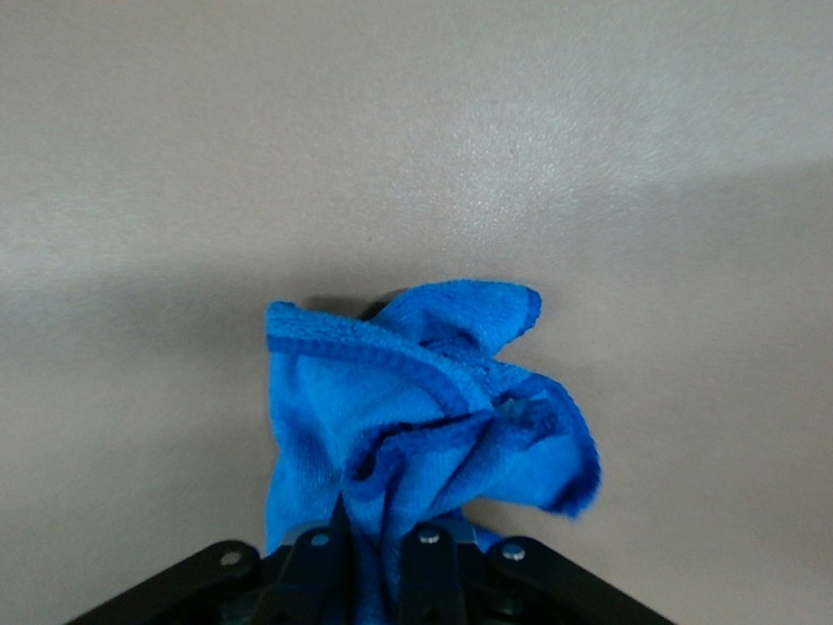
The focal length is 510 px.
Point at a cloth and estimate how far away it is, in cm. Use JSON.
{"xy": [400, 416], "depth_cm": 12.8}
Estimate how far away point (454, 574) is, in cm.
9.7
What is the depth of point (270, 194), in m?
0.146
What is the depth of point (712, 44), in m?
0.146
